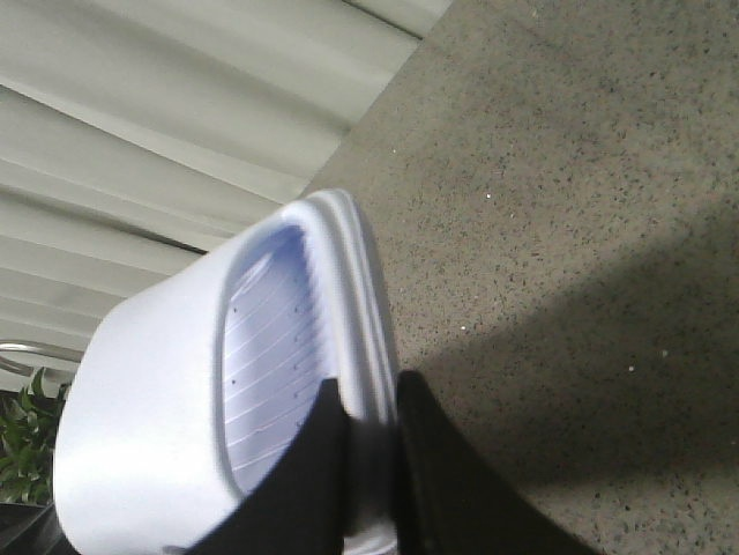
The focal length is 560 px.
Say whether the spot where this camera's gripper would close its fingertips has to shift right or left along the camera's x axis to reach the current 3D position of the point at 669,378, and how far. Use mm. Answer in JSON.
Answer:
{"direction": "right", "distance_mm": 133}

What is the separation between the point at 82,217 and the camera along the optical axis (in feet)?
3.16

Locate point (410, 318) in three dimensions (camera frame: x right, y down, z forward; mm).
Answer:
(31, 45, 473)

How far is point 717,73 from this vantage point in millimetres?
283

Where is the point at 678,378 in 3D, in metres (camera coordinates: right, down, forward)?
(0.135, 0.050, 0.254)

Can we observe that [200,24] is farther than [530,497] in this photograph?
Yes

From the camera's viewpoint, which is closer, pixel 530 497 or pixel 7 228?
pixel 530 497

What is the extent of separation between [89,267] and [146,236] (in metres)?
0.14

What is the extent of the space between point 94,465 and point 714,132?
292 mm

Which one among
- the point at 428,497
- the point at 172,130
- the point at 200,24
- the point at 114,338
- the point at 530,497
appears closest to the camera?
the point at 428,497

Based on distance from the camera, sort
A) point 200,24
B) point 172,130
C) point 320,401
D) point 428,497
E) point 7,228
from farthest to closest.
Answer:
point 7,228 → point 172,130 → point 200,24 → point 320,401 → point 428,497

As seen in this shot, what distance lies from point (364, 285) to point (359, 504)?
0.166ft

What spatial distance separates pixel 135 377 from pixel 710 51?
1.005 feet

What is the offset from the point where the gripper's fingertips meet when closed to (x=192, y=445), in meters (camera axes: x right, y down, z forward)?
(-0.042, 0.009, 0.013)

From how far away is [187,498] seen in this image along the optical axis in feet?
0.43

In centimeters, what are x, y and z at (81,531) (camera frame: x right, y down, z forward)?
(-8.1, 7.4, 15.8)

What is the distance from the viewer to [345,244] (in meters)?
0.12

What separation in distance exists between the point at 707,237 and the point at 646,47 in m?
0.13

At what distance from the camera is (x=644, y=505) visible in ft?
0.82

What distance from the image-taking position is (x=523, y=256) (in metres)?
0.37

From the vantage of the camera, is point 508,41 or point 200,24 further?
point 200,24

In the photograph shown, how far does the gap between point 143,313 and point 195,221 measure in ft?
2.59

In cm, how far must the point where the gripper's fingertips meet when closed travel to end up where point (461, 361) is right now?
28.6

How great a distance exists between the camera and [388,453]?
85 mm

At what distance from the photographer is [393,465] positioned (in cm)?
8.1

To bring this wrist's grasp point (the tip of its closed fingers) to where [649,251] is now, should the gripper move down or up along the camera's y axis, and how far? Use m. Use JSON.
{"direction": "up", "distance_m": 0.039}

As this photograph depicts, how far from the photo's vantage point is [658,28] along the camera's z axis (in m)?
0.33
